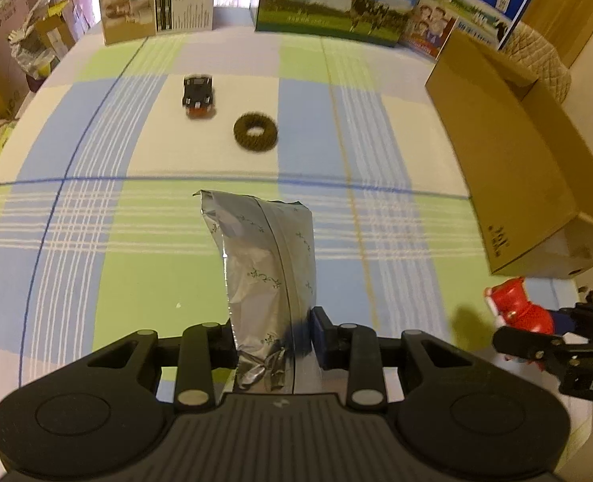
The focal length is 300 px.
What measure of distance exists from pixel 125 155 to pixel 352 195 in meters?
0.226

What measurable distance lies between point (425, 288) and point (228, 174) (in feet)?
0.675

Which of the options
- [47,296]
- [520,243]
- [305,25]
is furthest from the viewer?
[305,25]

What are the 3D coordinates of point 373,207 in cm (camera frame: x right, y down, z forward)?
(7.4, -3.2, 27.9)

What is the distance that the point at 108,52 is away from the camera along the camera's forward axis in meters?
0.319

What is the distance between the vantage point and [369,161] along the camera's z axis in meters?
0.307

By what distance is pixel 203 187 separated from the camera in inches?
9.88

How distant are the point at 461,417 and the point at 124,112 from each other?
369 millimetres

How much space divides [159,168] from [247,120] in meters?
0.099

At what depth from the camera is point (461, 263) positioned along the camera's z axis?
0.892 feet

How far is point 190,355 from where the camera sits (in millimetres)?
78

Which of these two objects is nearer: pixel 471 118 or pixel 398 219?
pixel 398 219

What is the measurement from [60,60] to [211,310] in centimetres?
98.2

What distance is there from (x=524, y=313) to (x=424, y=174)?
0.205 m

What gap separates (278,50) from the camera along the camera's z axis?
379 mm

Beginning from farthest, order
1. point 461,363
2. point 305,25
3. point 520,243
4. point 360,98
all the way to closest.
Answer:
point 305,25 → point 360,98 → point 520,243 → point 461,363

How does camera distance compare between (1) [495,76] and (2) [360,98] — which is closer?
(1) [495,76]

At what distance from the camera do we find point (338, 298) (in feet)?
0.755

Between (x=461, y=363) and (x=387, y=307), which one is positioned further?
(x=387, y=307)

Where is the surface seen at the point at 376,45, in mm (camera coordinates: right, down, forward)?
(155, -367, 460)

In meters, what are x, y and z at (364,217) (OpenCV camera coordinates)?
(0.063, -0.022, 0.271)

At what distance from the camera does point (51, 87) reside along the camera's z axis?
0.270 metres

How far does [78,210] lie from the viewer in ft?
0.703
